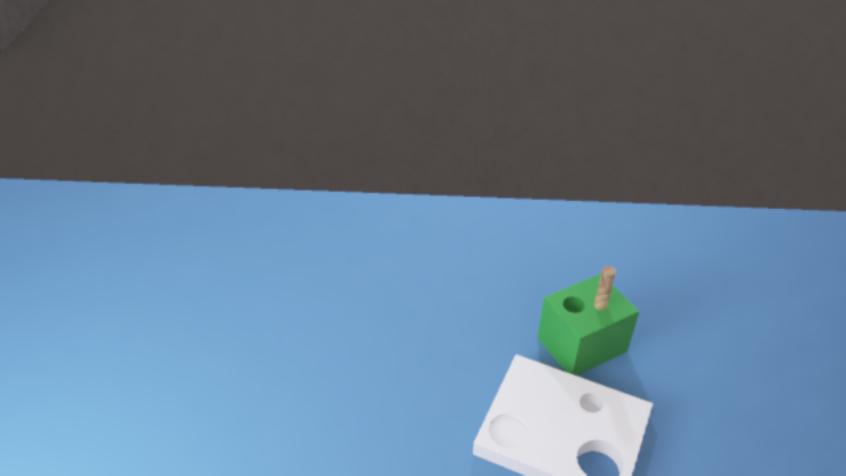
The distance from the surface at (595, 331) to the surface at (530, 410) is 8.9 cm.
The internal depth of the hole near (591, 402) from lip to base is 1.3 cm.
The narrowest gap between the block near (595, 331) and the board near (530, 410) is 0.9 cm.
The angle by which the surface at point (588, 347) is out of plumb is 0°.
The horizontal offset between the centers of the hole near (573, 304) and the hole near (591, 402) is 7.8 cm.
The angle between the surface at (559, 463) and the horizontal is 0°.
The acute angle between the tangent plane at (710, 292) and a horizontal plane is 0°.
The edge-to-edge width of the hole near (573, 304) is 2.0 cm.
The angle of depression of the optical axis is 43°.
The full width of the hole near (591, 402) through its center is 2.1 cm.
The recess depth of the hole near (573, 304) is 1.7 cm.
